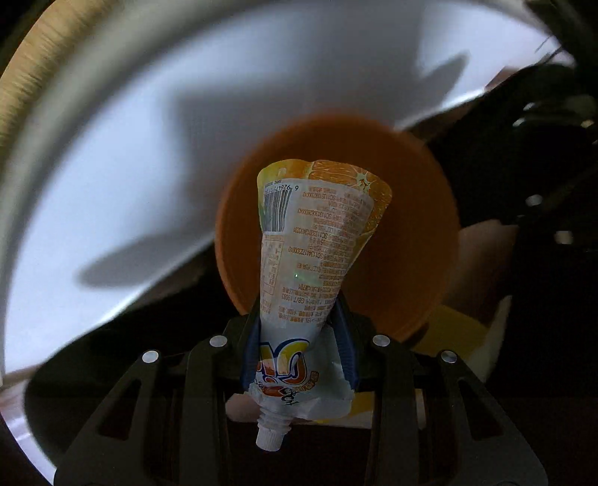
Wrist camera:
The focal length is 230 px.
Question: How far does the orange bin at pixel x=407, y=224 sit from point x=384, y=122, in centimeters? Roughly is fine. Say it as you would aloud.
Answer: seventeen centimetres

Question: Estimate how far from the lens point x=246, y=211 is. I need it in centimeters. Roughly is fine. Say it as you would aloud.
Answer: twenty-two centimetres

Question: Please report the distance between the lens and the orange bin at pixel x=407, y=224. I need it in centimeters. Roughly is fine. Say it as you would aloud.
Answer: twenty-eight centimetres

Question: Estimate the distance that separates point x=342, y=326 and point x=415, y=303. I need it in centimeters. Roughly is fine. Say it as you would aloud.
Answer: seventeen centimetres

Question: Relative to the camera, is point x=342, y=326 farther off than point x=384, y=122?
Answer: no

Question: Compare the depth of point x=154, y=372 and point x=415, y=303; which is closer to the camera?
Answer: point x=154, y=372

